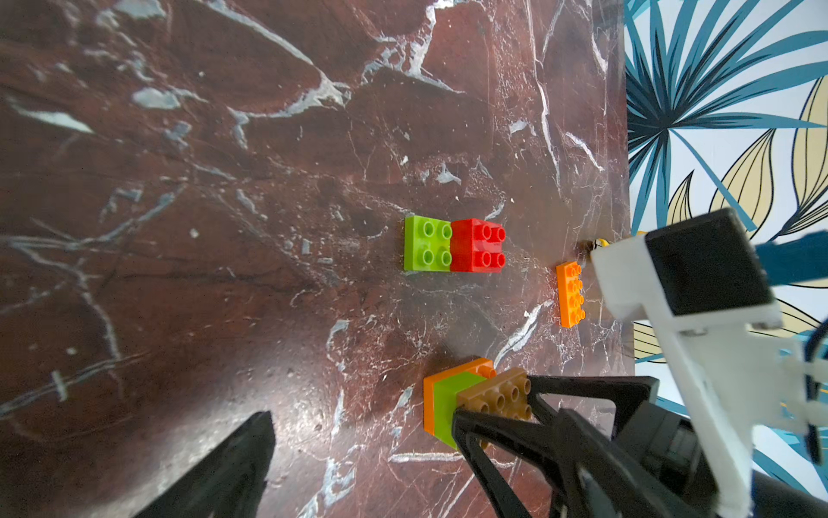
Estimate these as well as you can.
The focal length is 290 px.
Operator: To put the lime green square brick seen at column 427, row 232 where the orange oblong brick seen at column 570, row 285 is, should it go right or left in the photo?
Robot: right
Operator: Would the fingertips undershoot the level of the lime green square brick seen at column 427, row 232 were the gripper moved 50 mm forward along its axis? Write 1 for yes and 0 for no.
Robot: 1
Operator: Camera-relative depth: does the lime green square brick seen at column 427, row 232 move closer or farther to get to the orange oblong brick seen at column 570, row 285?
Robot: farther
